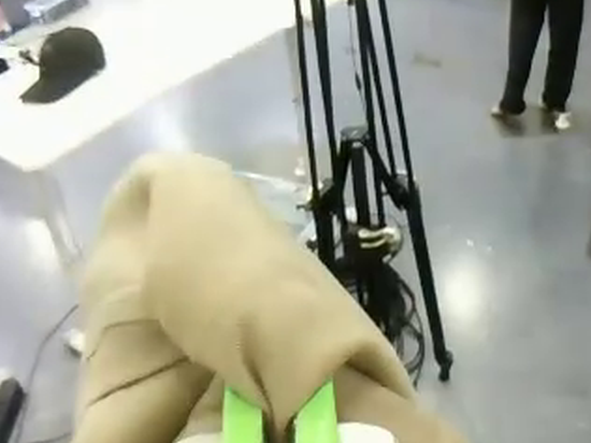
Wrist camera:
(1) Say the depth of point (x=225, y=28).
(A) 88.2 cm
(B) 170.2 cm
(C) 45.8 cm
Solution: B
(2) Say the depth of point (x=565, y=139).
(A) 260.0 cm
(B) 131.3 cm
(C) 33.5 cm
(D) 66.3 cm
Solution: A
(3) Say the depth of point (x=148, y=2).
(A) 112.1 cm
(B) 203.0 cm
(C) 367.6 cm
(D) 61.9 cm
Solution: B
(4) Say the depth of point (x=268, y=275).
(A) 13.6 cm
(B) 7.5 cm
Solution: A
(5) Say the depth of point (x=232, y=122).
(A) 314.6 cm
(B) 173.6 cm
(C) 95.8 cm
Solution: A
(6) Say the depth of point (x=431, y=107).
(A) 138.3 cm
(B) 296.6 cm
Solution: B
